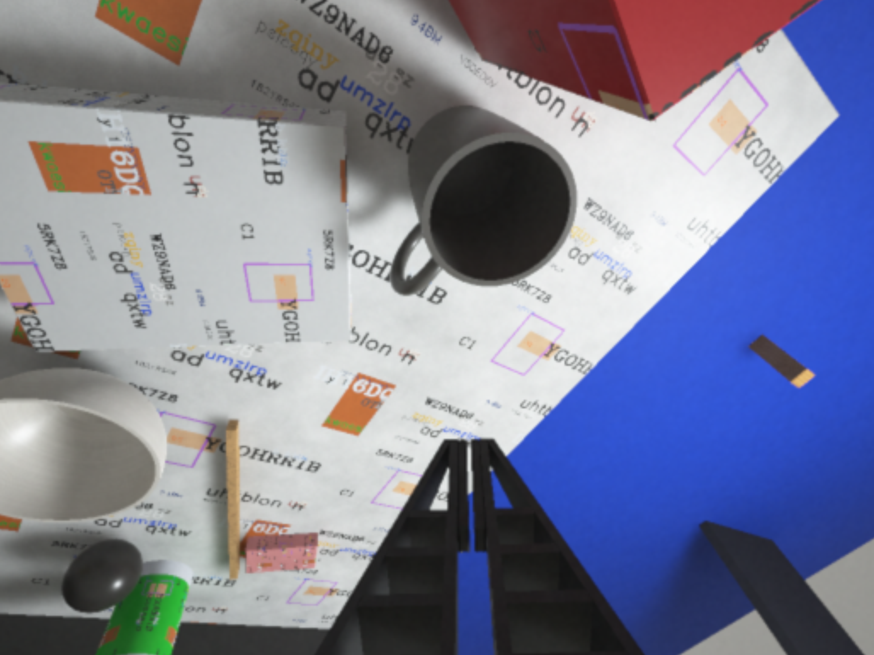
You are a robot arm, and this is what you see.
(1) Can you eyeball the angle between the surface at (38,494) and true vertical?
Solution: 12°
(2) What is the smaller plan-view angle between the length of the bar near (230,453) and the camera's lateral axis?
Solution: 77°
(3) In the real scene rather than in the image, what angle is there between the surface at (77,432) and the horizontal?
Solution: 40°
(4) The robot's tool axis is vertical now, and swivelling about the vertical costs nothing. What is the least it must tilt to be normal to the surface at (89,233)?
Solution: 0°
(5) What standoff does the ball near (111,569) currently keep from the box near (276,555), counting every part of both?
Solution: 0.094 metres
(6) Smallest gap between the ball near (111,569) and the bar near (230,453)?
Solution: 0.078 metres
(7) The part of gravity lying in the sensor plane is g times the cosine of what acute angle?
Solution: 53°
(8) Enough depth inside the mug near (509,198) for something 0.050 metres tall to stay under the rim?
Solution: Yes
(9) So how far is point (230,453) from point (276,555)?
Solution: 0.176 metres
